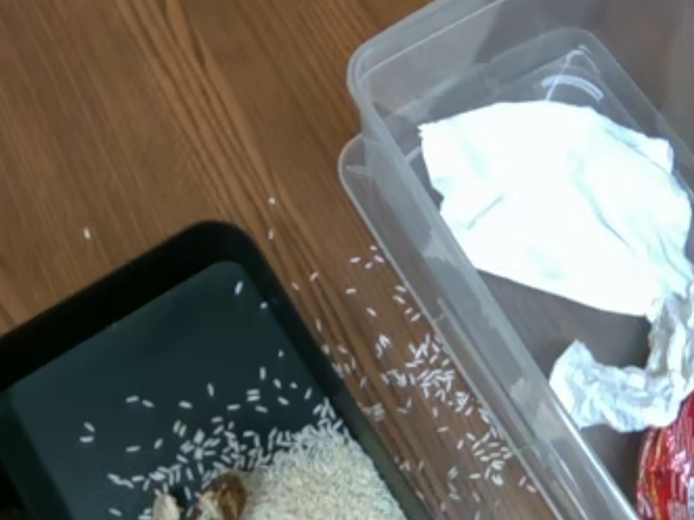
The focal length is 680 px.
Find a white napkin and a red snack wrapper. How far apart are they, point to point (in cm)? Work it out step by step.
White napkin: at (567, 204), depth ≈ 39.1 cm
Red snack wrapper: at (684, 485), depth ≈ 35.7 cm
Gap across the image ≈ 16.2 cm
Depth gap = 39.1 − 35.7 = 3.4 cm
Distance = √(gap across the image² + depth gap²) = √(16.2² + 3.4²) = 16.6 cm
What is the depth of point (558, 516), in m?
0.369
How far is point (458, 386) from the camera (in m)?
0.386
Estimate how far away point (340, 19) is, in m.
0.445
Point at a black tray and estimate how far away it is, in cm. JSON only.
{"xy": [158, 334], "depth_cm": 38.5}
